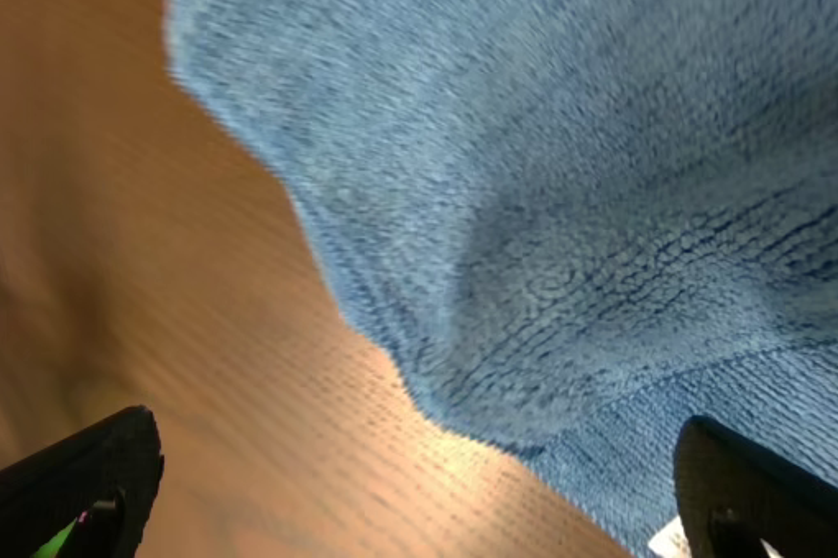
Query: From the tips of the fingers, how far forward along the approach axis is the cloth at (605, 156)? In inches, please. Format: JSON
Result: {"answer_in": 2.6}
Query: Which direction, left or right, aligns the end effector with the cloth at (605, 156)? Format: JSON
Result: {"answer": "right"}
